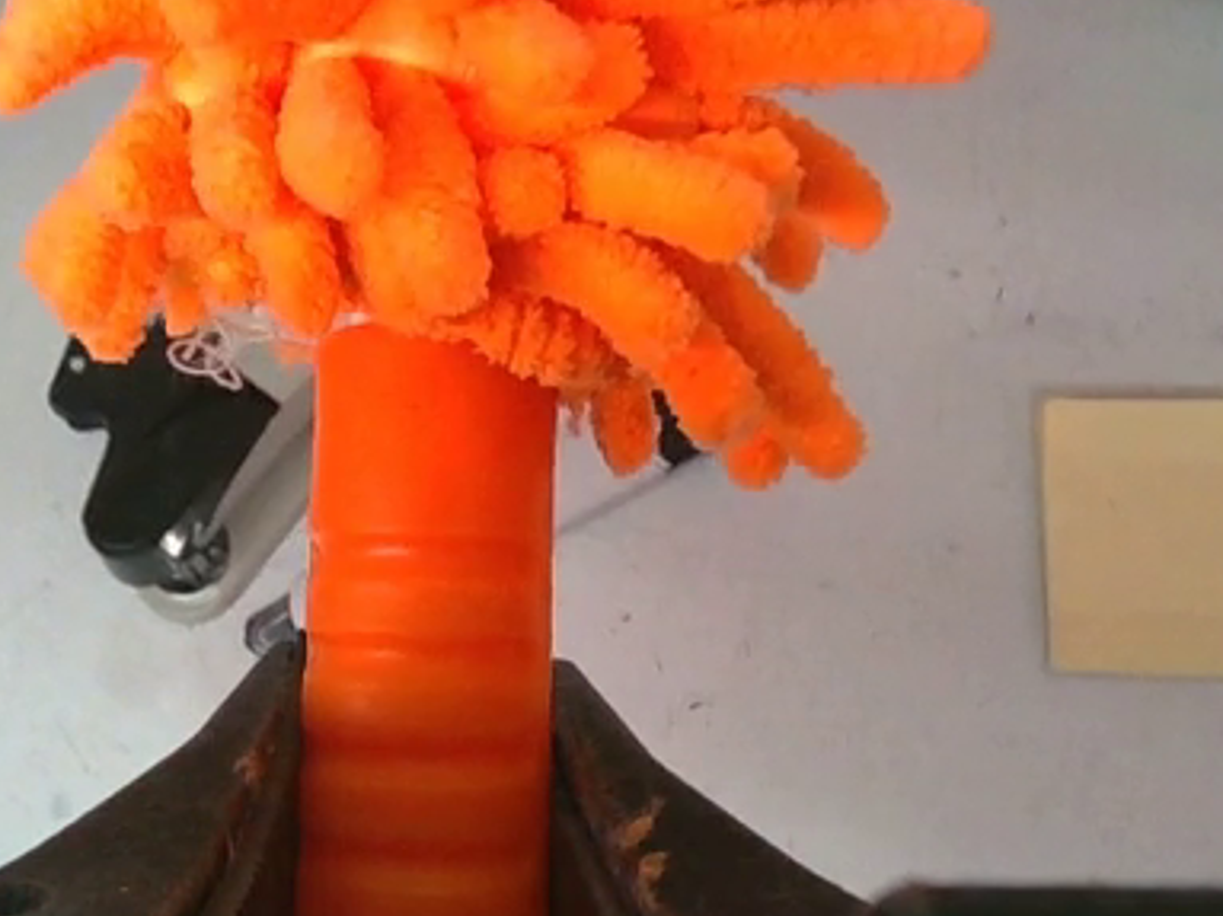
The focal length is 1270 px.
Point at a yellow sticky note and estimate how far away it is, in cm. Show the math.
Pixel: (1144, 518)
Opposite edges: (1147, 400), (1147, 675)
Size in the image = 675 - 400 = 275 px
Real size ~ 7.5 cm
Depth = focal length * real size / size in the image = 1270 * 7.5 / 275 = 34.6 cm
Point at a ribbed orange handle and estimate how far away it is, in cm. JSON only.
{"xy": [429, 614], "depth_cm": 11.5}
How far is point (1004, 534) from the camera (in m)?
0.355
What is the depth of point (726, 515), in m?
0.373
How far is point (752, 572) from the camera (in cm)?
36.7
